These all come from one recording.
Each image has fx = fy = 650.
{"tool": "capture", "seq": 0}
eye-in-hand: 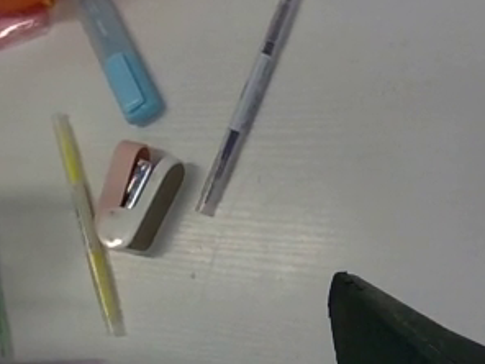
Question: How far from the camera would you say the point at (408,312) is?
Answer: Around 11.7 cm

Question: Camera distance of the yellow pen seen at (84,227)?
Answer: Around 40.5 cm

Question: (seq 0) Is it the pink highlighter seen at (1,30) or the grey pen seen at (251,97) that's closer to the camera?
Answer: The grey pen

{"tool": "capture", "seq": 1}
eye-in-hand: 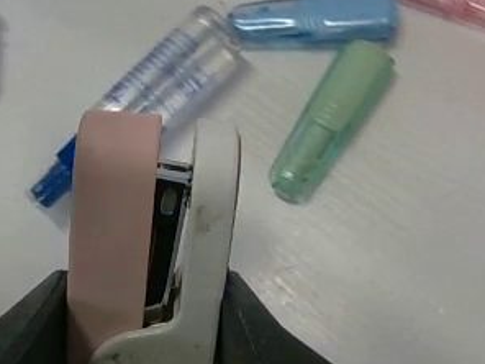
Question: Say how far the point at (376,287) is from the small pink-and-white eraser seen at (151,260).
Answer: Around 18.7 cm

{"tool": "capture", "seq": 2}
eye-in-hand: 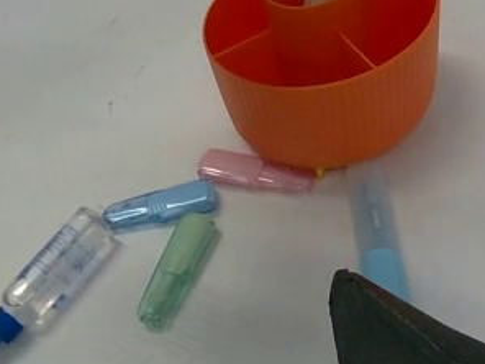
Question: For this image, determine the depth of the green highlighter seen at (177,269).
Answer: Around 41.9 cm

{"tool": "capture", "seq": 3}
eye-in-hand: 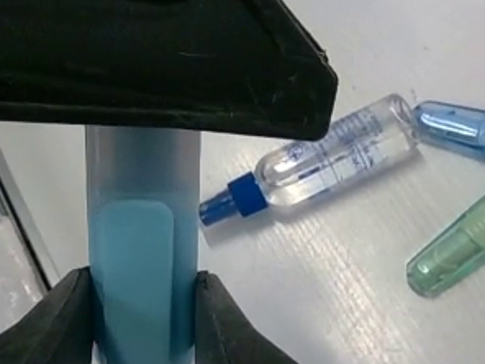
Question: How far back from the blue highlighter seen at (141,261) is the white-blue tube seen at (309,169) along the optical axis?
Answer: Around 23.0 cm

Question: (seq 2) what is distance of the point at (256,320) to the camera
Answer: Around 39.6 cm

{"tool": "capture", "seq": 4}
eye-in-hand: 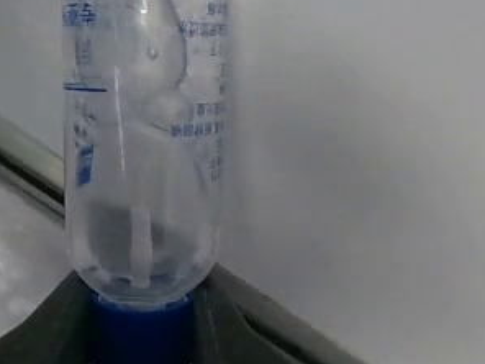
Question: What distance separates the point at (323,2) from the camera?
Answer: Around 14.4 cm

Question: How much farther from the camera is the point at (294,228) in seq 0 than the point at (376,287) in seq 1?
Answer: 7.5 cm

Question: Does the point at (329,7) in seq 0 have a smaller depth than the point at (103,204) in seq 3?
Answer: No

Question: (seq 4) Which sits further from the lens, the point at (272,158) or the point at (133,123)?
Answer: The point at (272,158)

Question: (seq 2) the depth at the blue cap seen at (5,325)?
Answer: Around 40.7 cm

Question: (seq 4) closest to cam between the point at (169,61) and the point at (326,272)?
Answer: The point at (169,61)

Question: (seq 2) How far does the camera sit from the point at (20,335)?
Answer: Around 42.5 cm

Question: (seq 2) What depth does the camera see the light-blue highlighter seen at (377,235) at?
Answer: Around 40.2 cm

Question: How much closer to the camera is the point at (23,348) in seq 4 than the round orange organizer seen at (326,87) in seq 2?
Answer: 28.2 cm

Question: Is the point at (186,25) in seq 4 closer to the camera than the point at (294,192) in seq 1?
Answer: Yes

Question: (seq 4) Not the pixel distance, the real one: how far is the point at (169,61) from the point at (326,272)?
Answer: Around 6.6 cm

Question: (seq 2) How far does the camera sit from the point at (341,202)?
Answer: Around 43.9 cm

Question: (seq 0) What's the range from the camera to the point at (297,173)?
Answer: Around 37.0 cm

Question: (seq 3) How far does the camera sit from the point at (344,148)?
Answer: Around 35.8 cm

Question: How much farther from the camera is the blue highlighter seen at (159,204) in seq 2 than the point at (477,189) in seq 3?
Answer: 9.2 cm

